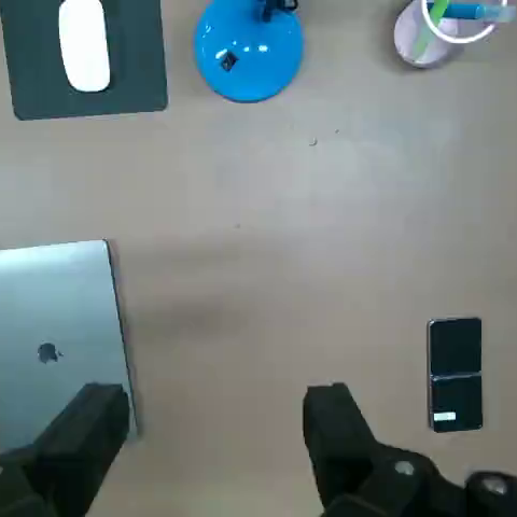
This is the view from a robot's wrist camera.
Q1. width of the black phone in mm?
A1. Approx. 75 millimetres

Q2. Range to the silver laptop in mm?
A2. Approx. 587 millimetres

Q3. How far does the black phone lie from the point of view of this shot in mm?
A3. Approx. 588 millimetres

